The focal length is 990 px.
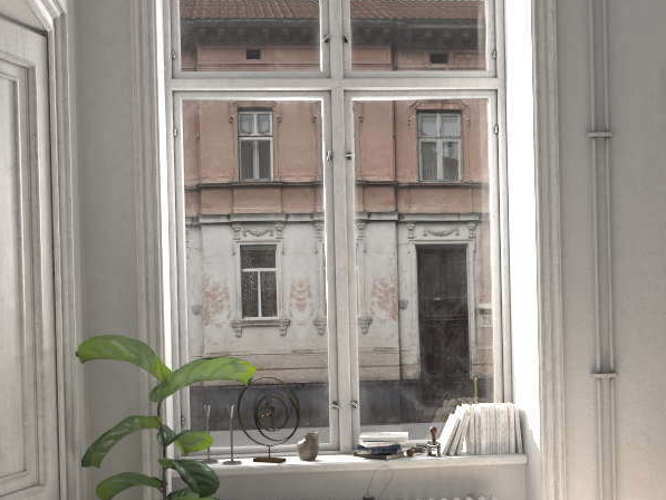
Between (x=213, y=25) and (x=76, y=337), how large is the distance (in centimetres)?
185

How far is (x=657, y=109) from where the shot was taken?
489cm

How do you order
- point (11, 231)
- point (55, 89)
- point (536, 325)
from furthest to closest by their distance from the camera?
point (536, 325)
point (55, 89)
point (11, 231)

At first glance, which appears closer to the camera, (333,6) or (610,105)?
(610,105)

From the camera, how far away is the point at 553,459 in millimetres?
4746

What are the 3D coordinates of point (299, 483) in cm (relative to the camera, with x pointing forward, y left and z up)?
(489, 17, -117)

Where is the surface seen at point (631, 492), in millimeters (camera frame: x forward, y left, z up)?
(4780, -1461, -1185)

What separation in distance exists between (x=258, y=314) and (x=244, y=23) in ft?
4.95

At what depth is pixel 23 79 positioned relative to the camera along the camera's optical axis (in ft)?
12.4

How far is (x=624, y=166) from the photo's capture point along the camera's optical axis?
4.86 meters

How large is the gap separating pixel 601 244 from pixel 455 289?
819 mm

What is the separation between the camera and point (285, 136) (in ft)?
17.1

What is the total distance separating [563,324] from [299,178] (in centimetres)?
155

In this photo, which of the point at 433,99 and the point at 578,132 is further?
the point at 433,99

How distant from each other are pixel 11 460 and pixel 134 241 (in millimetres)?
1330

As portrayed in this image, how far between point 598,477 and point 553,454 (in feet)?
0.83

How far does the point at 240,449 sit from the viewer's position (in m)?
5.08

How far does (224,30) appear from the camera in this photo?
520cm

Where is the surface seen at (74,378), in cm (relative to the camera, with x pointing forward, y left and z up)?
(393, 104, -52)

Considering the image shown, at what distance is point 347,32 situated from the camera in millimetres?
5250

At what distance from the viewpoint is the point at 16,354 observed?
3.63 m

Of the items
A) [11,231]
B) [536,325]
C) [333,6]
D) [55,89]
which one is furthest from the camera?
[333,6]

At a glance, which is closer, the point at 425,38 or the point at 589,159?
the point at 589,159
